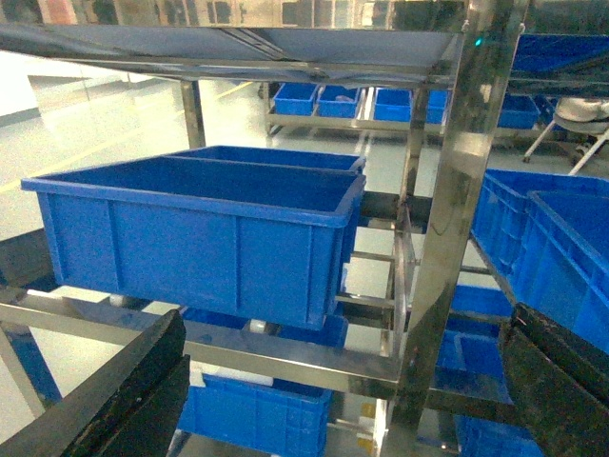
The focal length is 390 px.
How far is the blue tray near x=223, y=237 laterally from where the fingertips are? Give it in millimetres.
left: 124

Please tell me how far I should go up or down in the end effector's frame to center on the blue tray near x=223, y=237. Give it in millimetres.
down: 191

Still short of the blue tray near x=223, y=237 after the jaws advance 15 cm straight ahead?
yes

